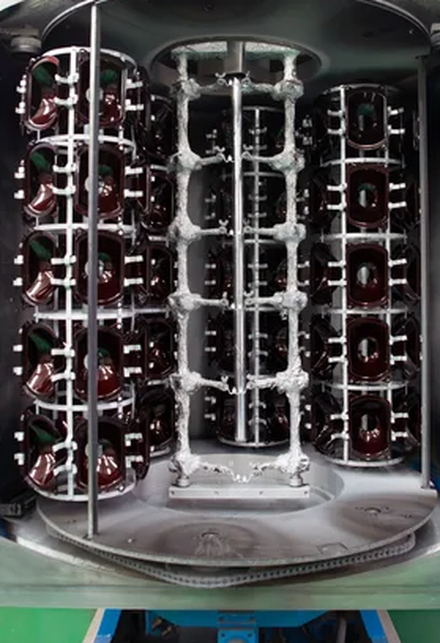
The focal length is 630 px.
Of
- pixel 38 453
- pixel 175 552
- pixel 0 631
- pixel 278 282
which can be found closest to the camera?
pixel 175 552

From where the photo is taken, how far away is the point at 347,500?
5.70 feet

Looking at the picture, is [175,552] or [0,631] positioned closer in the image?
[175,552]

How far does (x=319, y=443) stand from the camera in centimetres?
208

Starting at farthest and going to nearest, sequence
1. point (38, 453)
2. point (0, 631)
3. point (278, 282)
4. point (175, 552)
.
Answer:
point (0, 631) > point (278, 282) > point (38, 453) > point (175, 552)

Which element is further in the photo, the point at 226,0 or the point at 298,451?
the point at 298,451

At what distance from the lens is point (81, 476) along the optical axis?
65.0 inches

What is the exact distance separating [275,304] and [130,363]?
1.44 ft

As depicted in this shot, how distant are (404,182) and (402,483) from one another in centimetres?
92

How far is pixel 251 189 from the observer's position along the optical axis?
2.09m

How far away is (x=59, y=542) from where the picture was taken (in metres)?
1.56

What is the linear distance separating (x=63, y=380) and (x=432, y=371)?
3.89 ft

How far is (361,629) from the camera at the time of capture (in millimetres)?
1963

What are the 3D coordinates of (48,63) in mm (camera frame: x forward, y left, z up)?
(1597, 447, 670)

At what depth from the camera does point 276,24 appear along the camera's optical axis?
1.59 meters

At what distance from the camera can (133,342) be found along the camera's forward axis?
1.72 meters

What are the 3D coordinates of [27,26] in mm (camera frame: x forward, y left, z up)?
(1572, 495, 759)

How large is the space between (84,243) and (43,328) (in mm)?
246

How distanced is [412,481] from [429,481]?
0.08m

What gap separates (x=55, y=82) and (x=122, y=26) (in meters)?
0.23

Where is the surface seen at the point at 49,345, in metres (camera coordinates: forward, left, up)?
(1.67, 0.44, -0.06)

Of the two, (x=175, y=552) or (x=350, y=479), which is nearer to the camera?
(x=175, y=552)

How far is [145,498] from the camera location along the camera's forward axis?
1805 mm
